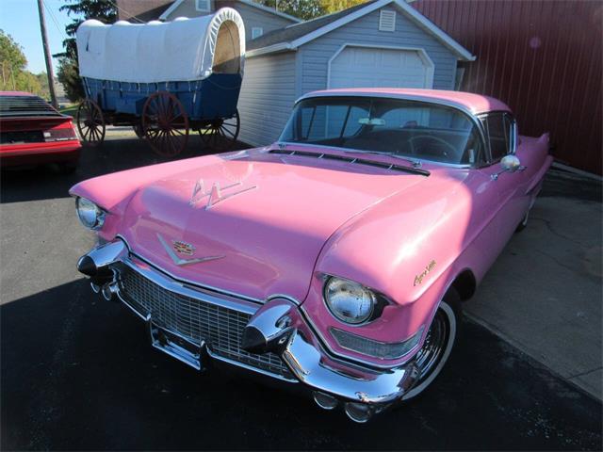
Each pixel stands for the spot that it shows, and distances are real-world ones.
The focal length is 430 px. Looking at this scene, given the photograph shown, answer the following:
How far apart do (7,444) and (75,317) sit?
1147mm

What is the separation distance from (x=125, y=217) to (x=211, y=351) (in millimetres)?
973

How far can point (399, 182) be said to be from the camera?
2.57m

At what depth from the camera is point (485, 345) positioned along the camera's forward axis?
2.89 metres

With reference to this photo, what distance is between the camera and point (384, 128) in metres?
3.24

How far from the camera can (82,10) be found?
31266 mm

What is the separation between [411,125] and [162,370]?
2381mm

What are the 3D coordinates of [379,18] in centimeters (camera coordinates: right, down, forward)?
(164, -439, 916)

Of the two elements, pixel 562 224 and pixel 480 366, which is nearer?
pixel 480 366

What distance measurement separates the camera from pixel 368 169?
2.82m

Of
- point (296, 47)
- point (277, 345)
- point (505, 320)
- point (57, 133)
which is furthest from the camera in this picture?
point (296, 47)

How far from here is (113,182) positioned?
9.08 feet

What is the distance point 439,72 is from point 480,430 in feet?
30.9

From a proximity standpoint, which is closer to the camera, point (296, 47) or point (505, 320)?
point (505, 320)

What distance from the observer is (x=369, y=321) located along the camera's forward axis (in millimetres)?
1703

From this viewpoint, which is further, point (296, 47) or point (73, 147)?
point (296, 47)

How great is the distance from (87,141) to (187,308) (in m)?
11.3

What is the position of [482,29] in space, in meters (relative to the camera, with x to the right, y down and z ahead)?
(4.36, -4.72, 10.42)

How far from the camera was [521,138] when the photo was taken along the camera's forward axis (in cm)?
519

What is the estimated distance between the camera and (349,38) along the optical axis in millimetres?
9117

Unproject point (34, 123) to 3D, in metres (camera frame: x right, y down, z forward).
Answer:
(-4.00, -1.53, 6.50)

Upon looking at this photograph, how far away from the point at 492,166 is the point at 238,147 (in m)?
8.91

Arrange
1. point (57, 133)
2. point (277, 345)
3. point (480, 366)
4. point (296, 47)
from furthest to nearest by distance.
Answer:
point (296, 47) → point (57, 133) → point (480, 366) → point (277, 345)
